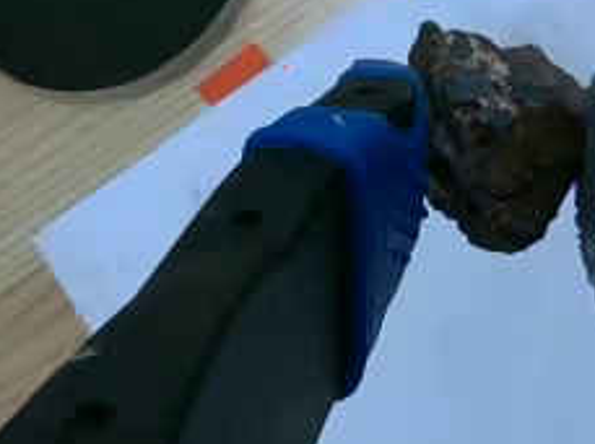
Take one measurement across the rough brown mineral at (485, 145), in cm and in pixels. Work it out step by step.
Physical size ~ 2.9 cm
Edges: (465, 237), (508, 47)
Size in the image = sqrt((508 - 465)**2 + (237 - 47)**2) = 195 px
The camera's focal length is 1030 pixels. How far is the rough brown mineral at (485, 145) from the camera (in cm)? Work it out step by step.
Distance from the camera = focal length * physical size / size in the image = 1030 * 2.9 / 195 = 15.3 cm
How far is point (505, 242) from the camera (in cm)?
14.8
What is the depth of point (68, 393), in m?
0.081
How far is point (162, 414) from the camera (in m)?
0.079
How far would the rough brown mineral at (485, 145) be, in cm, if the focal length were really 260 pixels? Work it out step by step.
Distance from the camera = focal length * physical size / size in the image = 260 * 2.9 / 195 = 3.9 cm
